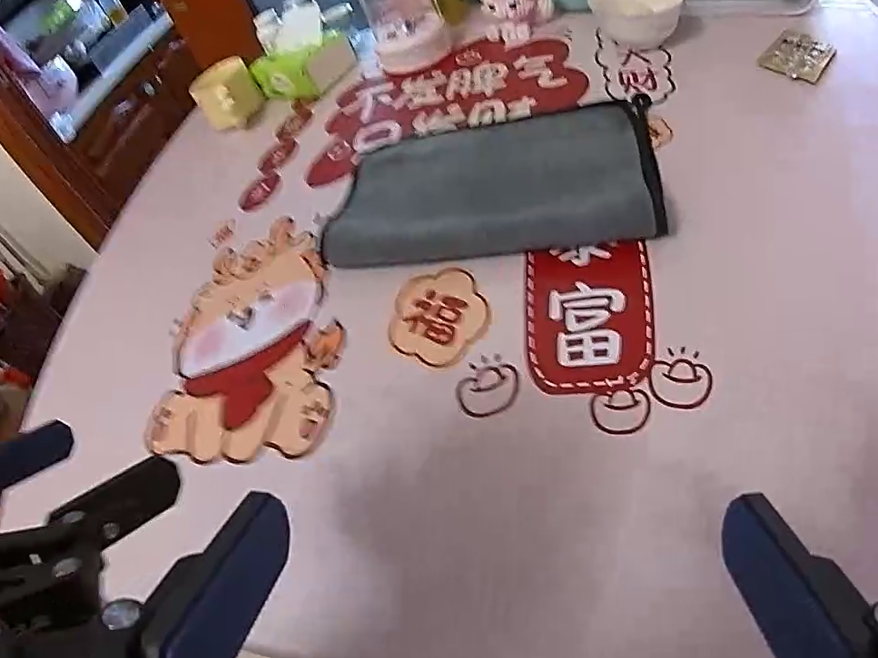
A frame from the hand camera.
Prompt: Seen through the back of a slide of this image, which side holds the red banner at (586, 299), left or right?
Response: Left.

Prompt: In a NumPy image array indexed as img[row, col] with row 0 at the top, is the row index of the pink toy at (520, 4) larger than that of the red banner?
Response: No.

Prompt: Does a band rising from the image's bottom edge touch the red banner before it touches the pink toy?
Response: Yes.

Prompt: To keep the red banner in the shot while discarding one half, right or left, which half goes?
Response: Left.

Prompt: Assuming they are the same real size, which would fill more of this camera's frame, the pink toy or the red banner?
Response: The red banner.

